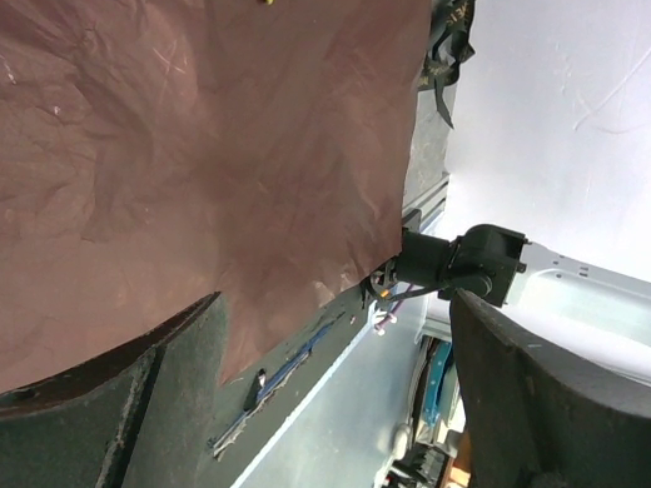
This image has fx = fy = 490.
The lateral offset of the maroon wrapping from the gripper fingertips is 3 inches to the left.
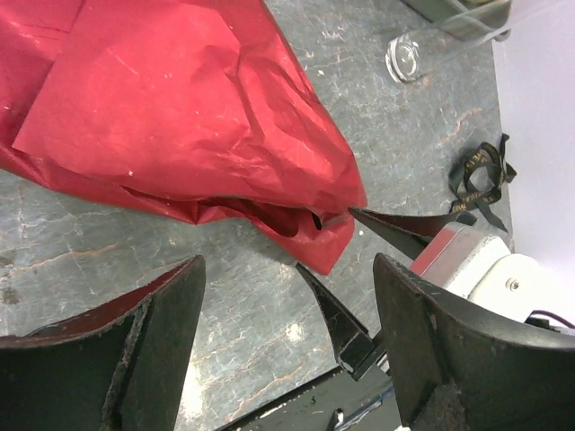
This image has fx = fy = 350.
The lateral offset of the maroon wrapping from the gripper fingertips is 3 inches to the left.
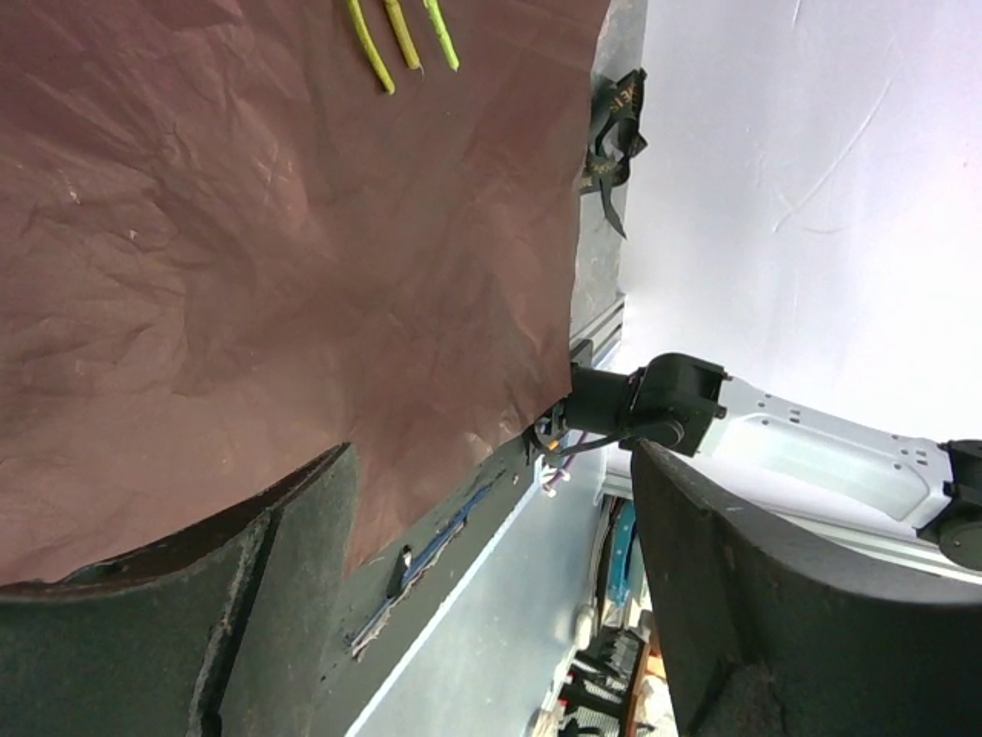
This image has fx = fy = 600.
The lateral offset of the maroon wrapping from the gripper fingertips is 3 inches to the left.
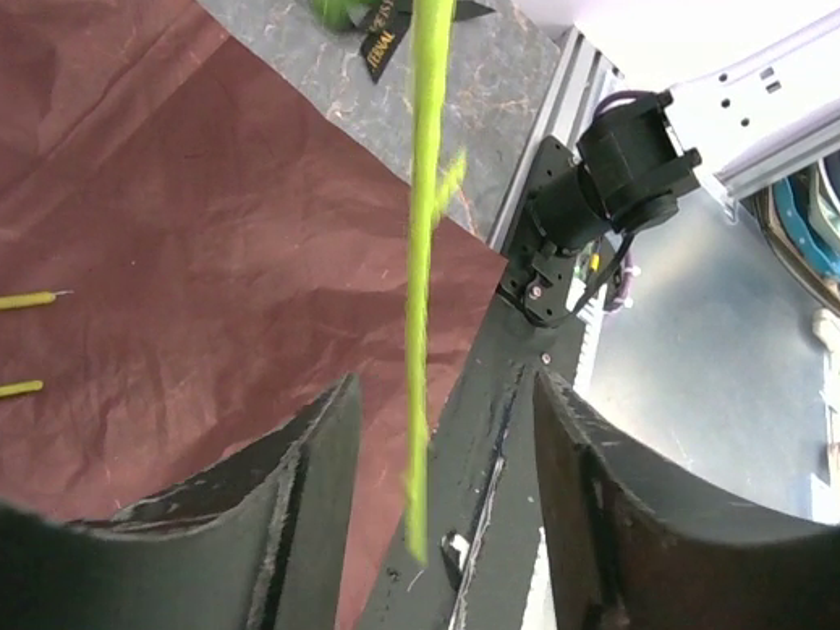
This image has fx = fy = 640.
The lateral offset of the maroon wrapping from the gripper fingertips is 7 inches to the left.
